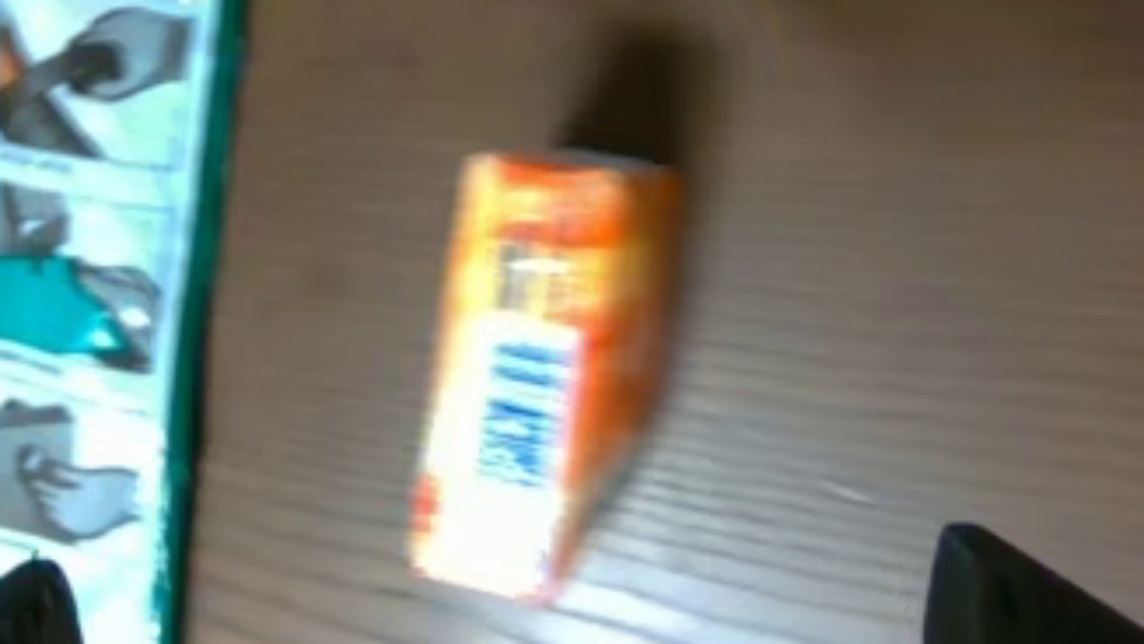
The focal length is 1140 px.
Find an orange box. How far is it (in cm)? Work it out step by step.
Position in the image: (561, 257)
Edge pixels: (514, 597), (579, 154)
Size in pixels = sqrt((579 - 514)**2 + (597 - 154)**2) = 448 px
Real size ~ 7.5 cm
Distance from the camera = focal length * real size / size in pixels = 1140 * 7.5 / 448 = 19.1 cm
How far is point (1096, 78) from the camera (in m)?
0.201
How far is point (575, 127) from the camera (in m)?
0.234
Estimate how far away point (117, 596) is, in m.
0.270
